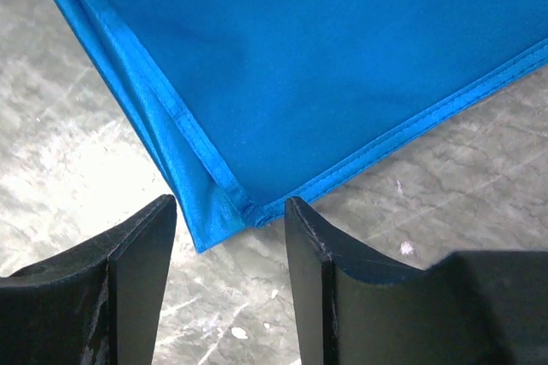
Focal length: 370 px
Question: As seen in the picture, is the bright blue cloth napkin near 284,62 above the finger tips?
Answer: Yes

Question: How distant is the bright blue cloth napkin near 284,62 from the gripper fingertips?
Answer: Roughly 0.073 metres

